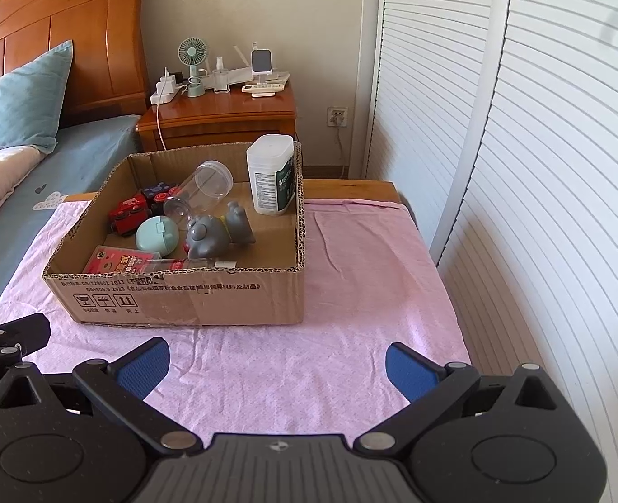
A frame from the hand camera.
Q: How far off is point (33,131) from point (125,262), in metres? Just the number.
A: 0.839
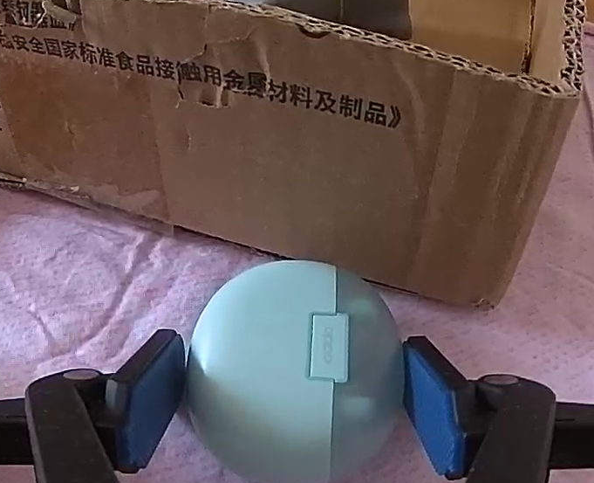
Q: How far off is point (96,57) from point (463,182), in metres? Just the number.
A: 0.094
